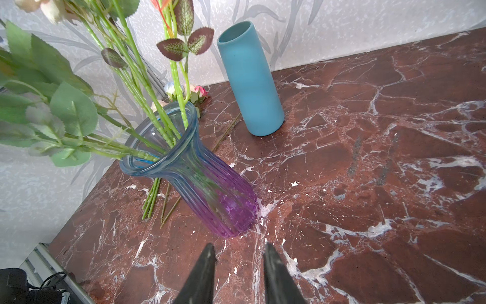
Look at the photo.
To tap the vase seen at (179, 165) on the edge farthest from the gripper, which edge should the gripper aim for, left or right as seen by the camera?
left
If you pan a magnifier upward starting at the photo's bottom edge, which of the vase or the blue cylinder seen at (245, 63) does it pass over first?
the vase
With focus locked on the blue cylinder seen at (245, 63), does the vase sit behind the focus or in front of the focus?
in front of the focus
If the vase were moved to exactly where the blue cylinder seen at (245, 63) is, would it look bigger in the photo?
no
